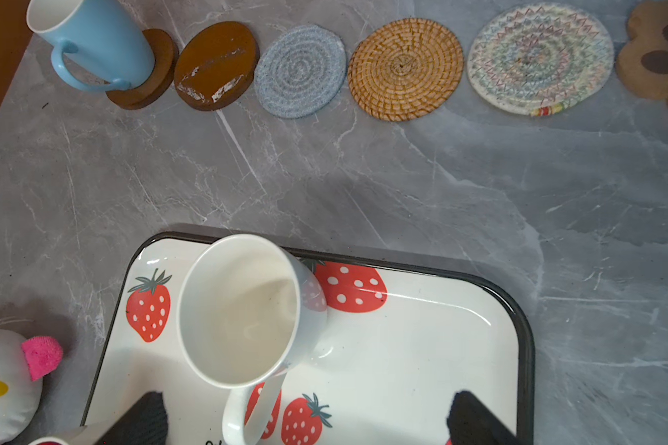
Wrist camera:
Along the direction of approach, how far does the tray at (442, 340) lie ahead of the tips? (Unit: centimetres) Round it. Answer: 12 centimetres
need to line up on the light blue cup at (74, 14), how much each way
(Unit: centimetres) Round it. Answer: Left 22 centimetres / up 10 centimetres
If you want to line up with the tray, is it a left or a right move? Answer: Right
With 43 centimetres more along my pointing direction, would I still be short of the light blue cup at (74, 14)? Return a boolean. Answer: False
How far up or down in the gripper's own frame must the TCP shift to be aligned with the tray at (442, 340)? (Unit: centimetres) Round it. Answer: Down 10 centimetres
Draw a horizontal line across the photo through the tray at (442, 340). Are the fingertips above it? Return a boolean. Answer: False
